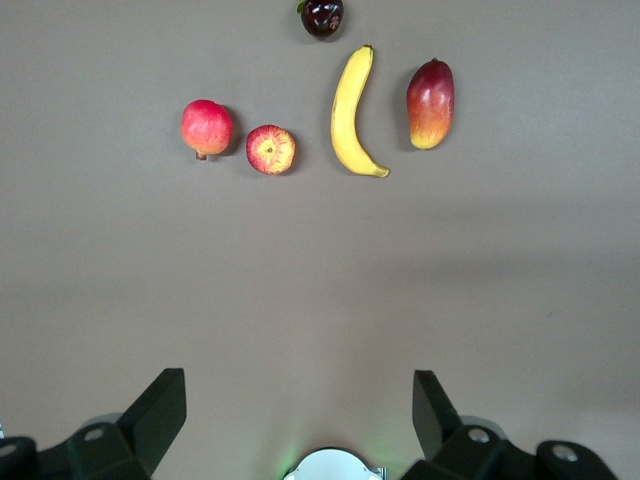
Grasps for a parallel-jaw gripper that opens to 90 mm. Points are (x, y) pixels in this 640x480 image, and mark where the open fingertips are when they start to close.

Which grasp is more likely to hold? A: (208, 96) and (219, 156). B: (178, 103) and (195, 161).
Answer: A

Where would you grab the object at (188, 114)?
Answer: [[202, 98], [210, 160]]

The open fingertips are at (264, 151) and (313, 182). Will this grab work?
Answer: No

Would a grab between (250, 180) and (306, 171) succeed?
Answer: No

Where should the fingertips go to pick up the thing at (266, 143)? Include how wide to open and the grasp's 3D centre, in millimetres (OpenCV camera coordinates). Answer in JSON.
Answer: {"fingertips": [[269, 179], [276, 119]], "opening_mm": 90, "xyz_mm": [-76, -143, 588]}

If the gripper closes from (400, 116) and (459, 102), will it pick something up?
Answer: Yes

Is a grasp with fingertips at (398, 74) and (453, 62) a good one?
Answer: No

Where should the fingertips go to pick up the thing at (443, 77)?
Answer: [[399, 107], [457, 103]]

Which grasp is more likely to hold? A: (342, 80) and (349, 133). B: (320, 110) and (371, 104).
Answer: B

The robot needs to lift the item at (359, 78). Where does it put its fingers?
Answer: [[325, 123], [363, 116]]

